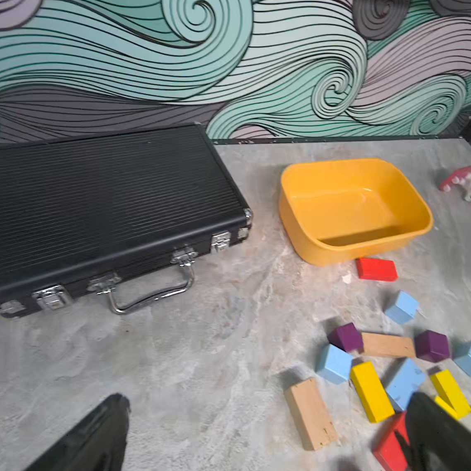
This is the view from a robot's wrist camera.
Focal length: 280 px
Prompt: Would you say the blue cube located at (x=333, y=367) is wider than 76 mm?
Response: no

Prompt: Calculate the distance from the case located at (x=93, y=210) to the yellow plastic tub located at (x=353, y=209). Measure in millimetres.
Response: 413 mm

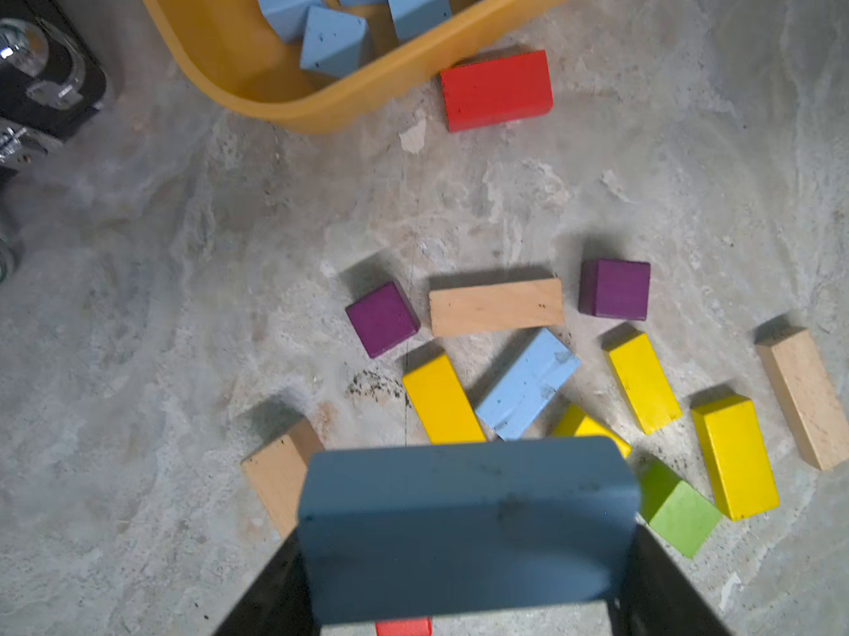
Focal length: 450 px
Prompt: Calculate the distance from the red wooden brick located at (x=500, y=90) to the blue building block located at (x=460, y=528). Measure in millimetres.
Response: 223 mm

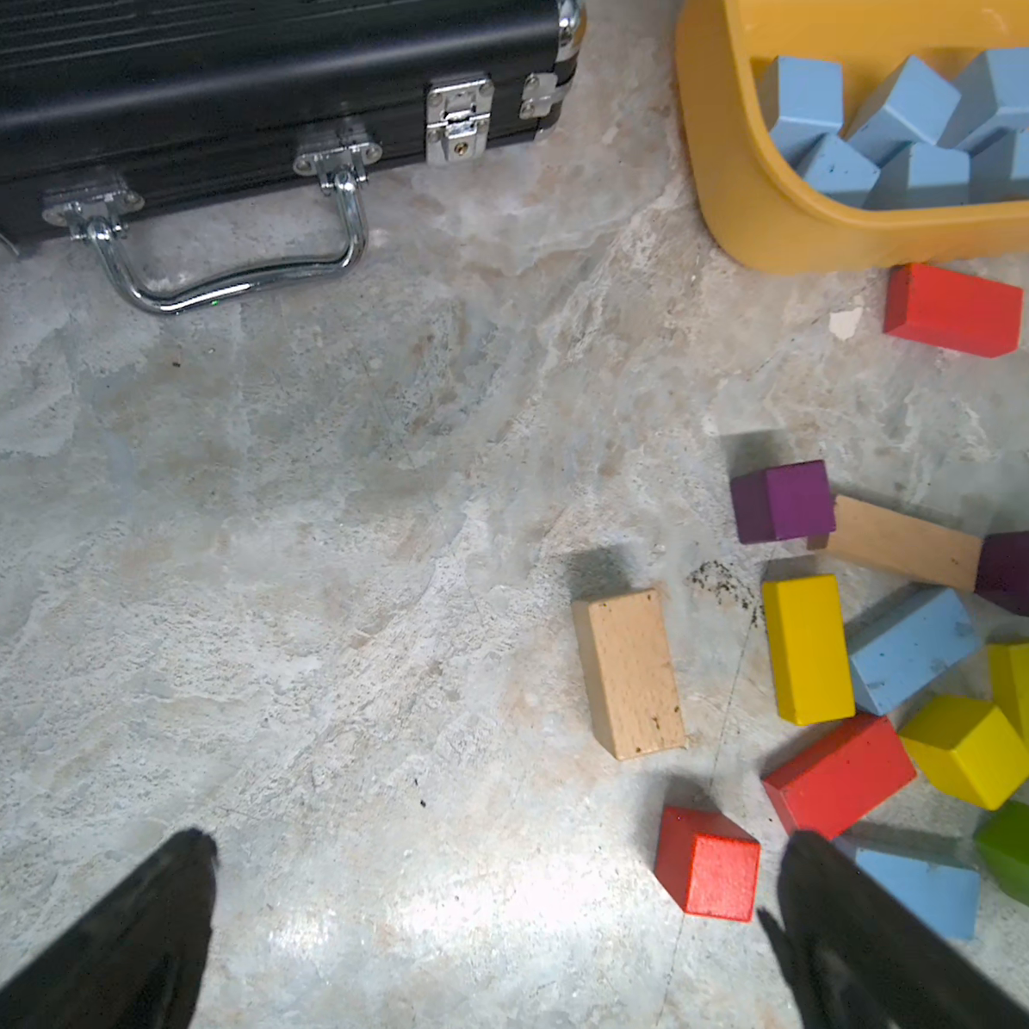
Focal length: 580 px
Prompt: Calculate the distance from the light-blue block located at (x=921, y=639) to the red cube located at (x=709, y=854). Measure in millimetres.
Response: 136 mm

